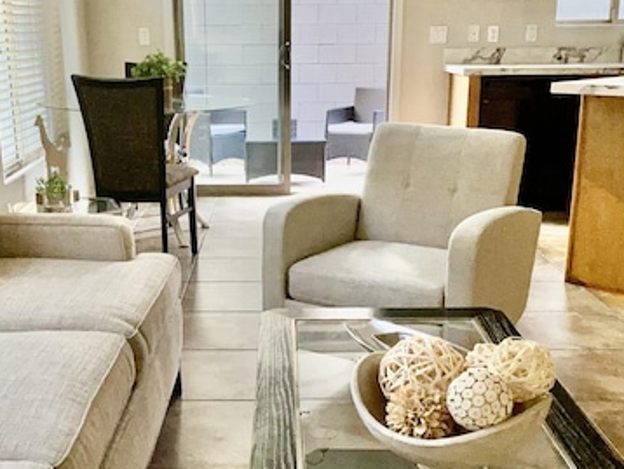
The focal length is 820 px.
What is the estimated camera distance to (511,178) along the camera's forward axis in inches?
114

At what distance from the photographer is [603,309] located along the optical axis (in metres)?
3.61

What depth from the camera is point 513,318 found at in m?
2.82

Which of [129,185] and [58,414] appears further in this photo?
[129,185]

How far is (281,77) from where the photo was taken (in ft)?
19.7

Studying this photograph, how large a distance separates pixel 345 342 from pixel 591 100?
2.33 metres

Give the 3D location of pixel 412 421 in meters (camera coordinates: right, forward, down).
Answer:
(0.16, 1.30, 0.29)

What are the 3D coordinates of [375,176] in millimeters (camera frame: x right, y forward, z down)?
(235, 3127, -213)

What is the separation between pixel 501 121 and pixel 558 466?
13.9ft

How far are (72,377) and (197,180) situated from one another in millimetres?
4724

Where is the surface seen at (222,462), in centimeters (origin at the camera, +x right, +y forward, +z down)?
(-24, 220, 62)

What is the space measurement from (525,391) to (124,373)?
2.83 ft

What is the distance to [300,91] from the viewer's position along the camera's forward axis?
8.03m

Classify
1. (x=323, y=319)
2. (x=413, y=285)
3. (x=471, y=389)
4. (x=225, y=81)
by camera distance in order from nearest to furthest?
(x=471, y=389), (x=323, y=319), (x=413, y=285), (x=225, y=81)

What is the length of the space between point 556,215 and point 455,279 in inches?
130

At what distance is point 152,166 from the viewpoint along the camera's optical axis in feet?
12.9

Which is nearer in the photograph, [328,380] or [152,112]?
[328,380]

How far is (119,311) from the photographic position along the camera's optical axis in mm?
1965

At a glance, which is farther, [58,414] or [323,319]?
[323,319]

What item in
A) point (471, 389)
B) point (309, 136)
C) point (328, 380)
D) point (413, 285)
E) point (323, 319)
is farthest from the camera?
point (309, 136)

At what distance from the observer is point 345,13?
25.7ft

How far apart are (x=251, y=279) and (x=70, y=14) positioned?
8.80ft

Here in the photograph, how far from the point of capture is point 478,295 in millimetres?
2500
